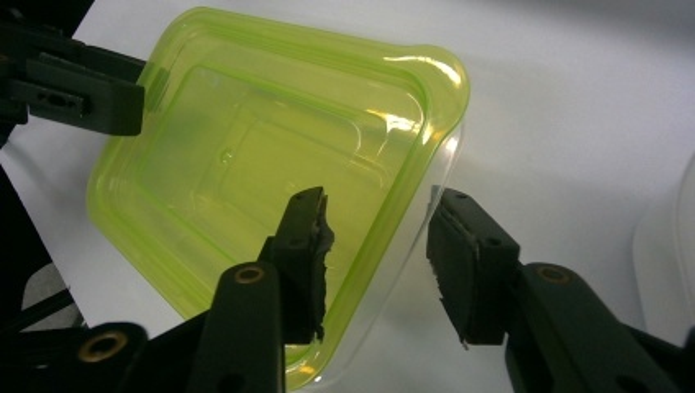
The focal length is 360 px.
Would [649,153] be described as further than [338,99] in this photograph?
No

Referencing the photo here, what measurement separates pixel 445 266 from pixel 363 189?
2.86 inches

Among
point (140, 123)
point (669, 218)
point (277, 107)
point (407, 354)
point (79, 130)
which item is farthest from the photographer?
point (79, 130)

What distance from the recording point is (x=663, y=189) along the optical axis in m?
0.11

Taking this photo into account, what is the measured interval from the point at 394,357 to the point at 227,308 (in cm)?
9.5

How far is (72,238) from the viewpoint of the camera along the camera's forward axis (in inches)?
9.85

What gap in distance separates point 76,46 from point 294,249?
0.18m

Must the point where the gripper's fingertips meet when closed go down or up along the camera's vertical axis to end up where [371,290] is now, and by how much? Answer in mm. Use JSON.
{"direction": "down", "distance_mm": 32}

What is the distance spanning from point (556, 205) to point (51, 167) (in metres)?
0.35

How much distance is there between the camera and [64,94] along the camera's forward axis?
0.14 meters

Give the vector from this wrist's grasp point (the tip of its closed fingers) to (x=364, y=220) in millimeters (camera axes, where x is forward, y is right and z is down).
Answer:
(43, -1, 4)

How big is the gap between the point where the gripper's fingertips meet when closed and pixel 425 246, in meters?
0.04

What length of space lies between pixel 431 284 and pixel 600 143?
78 millimetres

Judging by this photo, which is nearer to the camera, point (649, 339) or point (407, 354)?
point (649, 339)

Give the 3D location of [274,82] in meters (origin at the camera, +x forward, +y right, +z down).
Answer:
(0.196, -0.040, -0.062)

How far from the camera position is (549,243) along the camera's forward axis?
123mm

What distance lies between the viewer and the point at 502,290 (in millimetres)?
73

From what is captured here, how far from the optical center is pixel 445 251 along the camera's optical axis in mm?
91

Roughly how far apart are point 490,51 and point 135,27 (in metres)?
0.27

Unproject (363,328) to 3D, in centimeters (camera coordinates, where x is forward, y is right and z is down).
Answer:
(14.5, 0.7, 5.4)

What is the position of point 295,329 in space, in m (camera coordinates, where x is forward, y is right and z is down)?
(0.079, -0.011, 0.030)

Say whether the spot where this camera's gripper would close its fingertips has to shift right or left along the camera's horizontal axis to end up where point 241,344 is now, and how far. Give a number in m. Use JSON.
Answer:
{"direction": "left", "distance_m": 0.025}

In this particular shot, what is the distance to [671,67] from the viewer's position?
4.70 inches

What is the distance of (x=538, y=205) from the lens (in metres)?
0.13

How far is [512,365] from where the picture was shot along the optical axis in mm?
70

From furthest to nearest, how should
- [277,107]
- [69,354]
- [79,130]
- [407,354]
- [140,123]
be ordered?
[79,130], [277,107], [140,123], [407,354], [69,354]

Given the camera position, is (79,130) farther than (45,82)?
Yes
